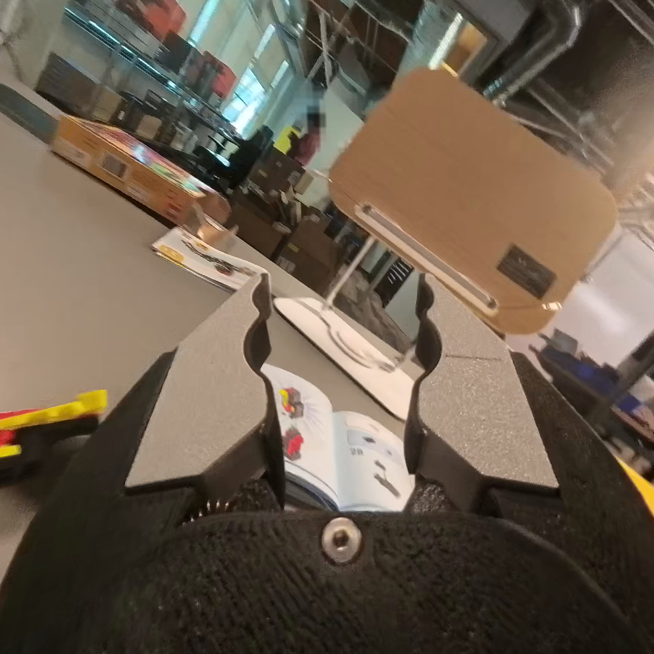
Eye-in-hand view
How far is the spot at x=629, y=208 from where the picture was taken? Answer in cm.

305.4 cm

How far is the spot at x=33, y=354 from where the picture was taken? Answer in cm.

17.9 cm

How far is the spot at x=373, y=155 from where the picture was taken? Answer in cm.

42.2 cm

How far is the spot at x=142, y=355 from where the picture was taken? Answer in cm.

22.5 cm

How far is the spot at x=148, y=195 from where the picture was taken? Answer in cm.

42.3 cm

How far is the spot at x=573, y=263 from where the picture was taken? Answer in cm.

40.9 cm

